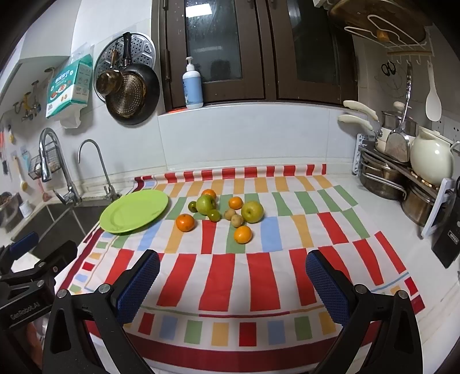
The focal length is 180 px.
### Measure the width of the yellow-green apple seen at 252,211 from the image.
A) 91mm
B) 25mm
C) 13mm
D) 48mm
D

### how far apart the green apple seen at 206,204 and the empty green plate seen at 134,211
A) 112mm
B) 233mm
B

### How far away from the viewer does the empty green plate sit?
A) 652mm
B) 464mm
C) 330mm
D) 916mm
B

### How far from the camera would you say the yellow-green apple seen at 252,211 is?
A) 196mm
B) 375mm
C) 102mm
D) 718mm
B

